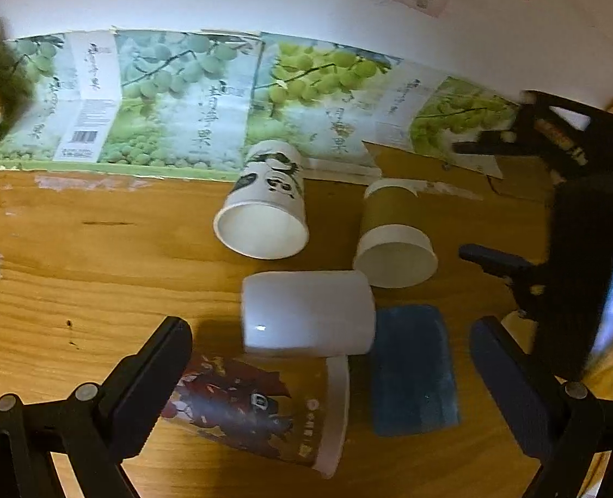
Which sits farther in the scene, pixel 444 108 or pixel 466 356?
pixel 444 108

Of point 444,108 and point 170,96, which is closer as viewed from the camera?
point 170,96

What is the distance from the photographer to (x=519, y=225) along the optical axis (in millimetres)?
402

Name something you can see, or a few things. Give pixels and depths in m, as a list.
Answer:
- white cup (308, 320): 0.223 m
- brown-sleeved paper cup (395, 236): 0.257 m
- wooden table (55, 274): 0.232 m
- blue cloth (414, 369): 0.224 m
- panda-print paper cup (267, 201): 0.236 m
- dark patterned cup (256, 410): 0.172 m

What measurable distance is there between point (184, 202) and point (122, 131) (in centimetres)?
11.9

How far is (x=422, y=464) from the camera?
0.240 meters

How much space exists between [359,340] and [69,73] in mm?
409

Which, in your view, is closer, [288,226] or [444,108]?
[288,226]

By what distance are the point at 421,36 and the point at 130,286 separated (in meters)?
0.365

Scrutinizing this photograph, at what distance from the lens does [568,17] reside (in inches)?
8.73

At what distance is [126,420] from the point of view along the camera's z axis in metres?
0.070

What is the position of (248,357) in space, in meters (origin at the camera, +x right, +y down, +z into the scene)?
(-0.037, 0.069, 0.204)

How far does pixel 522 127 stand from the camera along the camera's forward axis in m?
0.158

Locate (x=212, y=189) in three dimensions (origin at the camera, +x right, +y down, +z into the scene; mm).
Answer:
(-90, -56, 307)

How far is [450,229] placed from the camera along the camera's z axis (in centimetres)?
36.2

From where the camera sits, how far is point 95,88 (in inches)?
11.81

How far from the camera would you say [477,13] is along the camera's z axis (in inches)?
9.70

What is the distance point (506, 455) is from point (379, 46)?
0.453 meters
